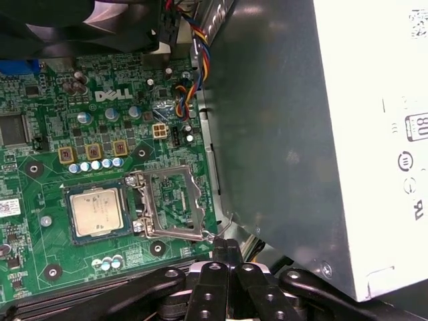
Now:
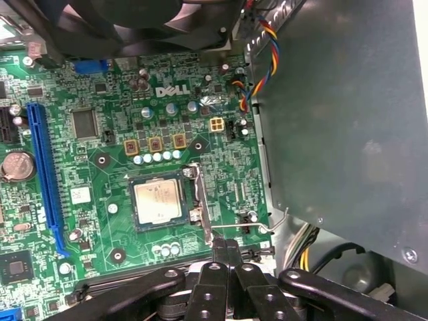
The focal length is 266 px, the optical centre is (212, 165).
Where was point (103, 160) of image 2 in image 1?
[35, 168]
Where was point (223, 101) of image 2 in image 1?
[168, 107]
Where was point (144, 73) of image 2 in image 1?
[80, 76]
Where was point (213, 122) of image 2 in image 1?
[156, 128]
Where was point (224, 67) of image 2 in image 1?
[167, 71]
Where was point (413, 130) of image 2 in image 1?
[323, 141]
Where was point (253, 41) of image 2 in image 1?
[199, 45]
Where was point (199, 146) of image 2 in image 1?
[143, 153]
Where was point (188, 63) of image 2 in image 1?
[131, 66]
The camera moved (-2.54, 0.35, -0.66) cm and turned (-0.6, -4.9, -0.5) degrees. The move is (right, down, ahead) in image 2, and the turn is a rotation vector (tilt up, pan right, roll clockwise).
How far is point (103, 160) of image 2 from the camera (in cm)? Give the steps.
In image 1: (35, 168)
Lens distortion: small
With the camera's turn undone = (35, 168) rotated by (0.6, 4.9, 0.5) degrees = (66, 164)
Shift in x = 66 - 103 = -37 px
Pixels from centre = 66 - 212 = -146 px
Depth = (focal length * move right - pixels from centre * move ahead) / shift = (266 * (-2.54) - (-146) * (-0.66)) / (-37) = (-675.64 - 96.36) / (-37) = -772 / (-37) = 20.9 cm
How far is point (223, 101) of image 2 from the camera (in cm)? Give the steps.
In image 1: (168, 107)
Lens distortion: small
With the camera's turn undone = (168, 107) rotated by (0.6, 4.9, 0.5) degrees = (192, 104)
Shift in x = 192 - 223 = -31 px
Pixels from centre = 192 - 212 = -20 px
Depth = (focal length * move right - pixels from centre * move ahead) / shift = (266 * (-2.54) - (-20) * (-0.66)) / (-31) = (-675.64 - 13.2) / (-31) = -688.84 / (-31) = 22.2 cm
